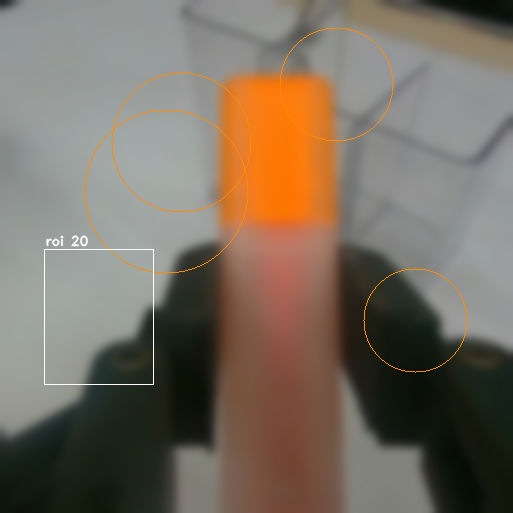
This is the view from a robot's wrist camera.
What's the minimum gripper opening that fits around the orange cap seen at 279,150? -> I'd estimate 0.023 m.
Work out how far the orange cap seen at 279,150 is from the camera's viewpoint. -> Somewhere near 0.094 m.
